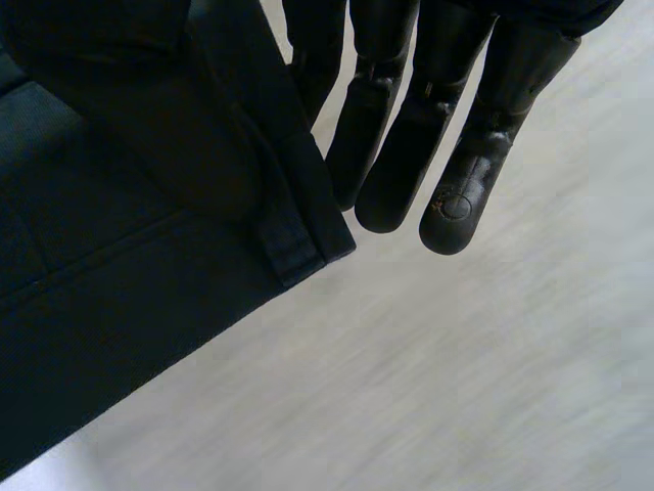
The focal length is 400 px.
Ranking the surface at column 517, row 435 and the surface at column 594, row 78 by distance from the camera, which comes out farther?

The surface at column 594, row 78.

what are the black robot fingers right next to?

they're right next to the edge of a dark piece of cloth.

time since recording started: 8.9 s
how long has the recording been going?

8.9 seconds

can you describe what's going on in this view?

a black robotic hand reaches in from the top, with its jointed fingers pointing downward. dark, seamed fabric covers the left side, and behind everything is a pale, blurry greyish surface.

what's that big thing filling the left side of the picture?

it's a piece of dark fabric with stitched seams and a hemmed edge, maybe part of a garment.

